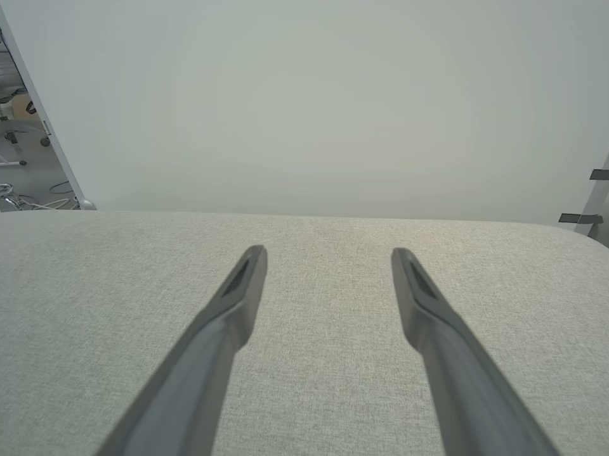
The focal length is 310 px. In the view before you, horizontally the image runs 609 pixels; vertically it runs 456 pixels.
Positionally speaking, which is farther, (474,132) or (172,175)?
(172,175)

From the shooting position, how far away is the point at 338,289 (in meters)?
0.319

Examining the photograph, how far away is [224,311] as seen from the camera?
0.263 ft

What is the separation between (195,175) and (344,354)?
60.4 centimetres

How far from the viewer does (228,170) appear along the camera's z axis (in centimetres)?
70.4

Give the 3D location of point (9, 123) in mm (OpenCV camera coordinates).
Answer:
(-2037, -722, 2134)

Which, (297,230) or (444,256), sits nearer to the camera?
(444,256)

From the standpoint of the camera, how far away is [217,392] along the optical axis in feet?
0.228

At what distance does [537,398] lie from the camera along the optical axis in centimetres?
21.3

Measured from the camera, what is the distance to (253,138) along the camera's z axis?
0.649 m

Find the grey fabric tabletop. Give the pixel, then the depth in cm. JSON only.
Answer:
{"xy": [39, 329], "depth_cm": 29.6}

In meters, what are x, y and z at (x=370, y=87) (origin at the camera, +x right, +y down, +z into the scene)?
(0.117, -0.249, 0.542)

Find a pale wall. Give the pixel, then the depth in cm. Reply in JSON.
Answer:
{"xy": [318, 107], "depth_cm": 58.3}

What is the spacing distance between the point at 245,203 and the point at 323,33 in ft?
1.293

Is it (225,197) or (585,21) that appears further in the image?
(225,197)

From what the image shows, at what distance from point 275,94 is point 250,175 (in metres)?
0.186

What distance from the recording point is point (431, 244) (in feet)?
1.288

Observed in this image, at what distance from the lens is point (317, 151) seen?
2.067ft

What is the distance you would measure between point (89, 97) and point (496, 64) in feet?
2.658
